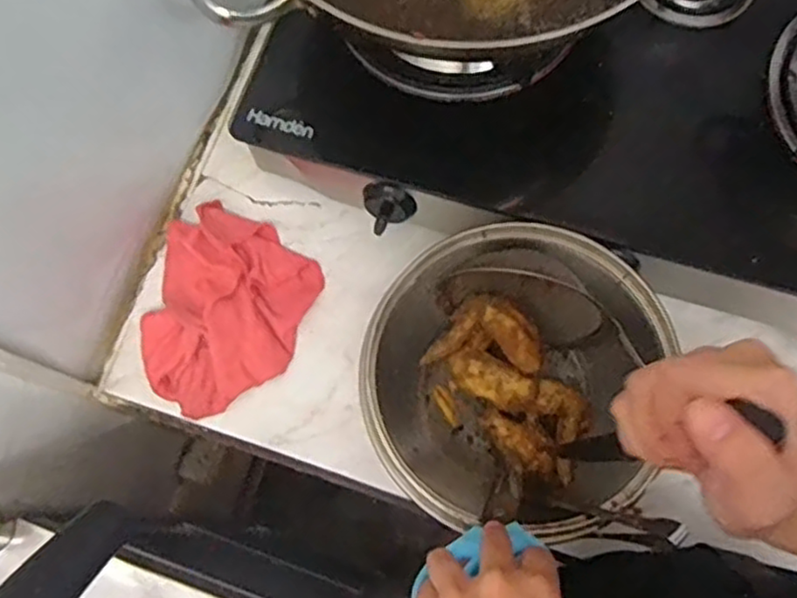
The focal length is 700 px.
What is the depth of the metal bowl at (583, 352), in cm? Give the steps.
Edges: (550, 225), (550, 545)
Actual size: about 25.2 cm
Apparent size = 545 - 225 = 320 px
Depth = focal length * actual size / apparent size = 700 * 25.2 / 320 = 55.1 cm
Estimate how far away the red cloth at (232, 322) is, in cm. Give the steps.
Edges: (268, 223), (183, 415)
Actual size: about 19.1 cm
Apparent size = sqrt((268 - 183)^2 + (415 - 223)^2) = 210 px
Depth = focal length * actual size / apparent size = 700 * 19.1 / 210 = 63.7 cm
